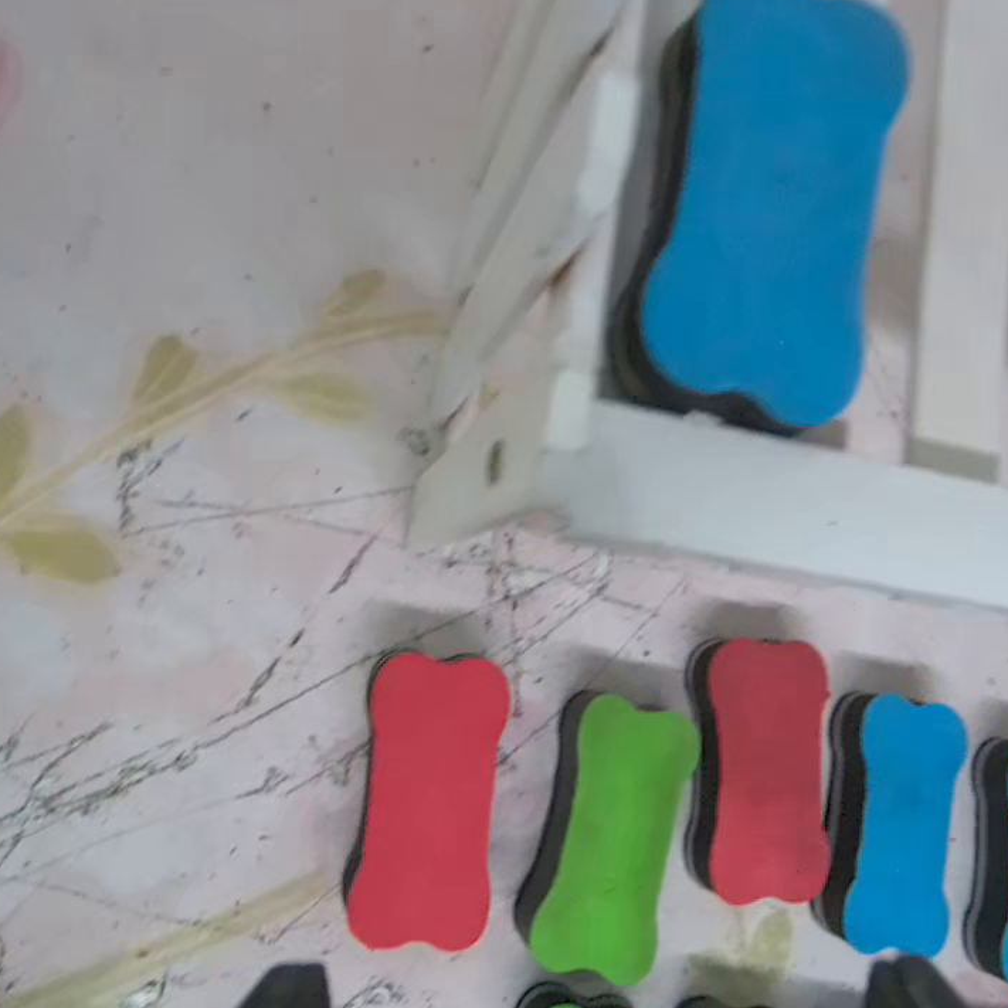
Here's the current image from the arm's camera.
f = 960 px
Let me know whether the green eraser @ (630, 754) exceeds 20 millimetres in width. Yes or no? yes
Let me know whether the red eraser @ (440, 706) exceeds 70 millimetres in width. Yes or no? no
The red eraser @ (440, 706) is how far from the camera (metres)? roughly 0.259 metres
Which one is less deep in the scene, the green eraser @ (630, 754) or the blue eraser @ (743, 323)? the blue eraser
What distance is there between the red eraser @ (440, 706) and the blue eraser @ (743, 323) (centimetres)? roughly 15.1 centimetres
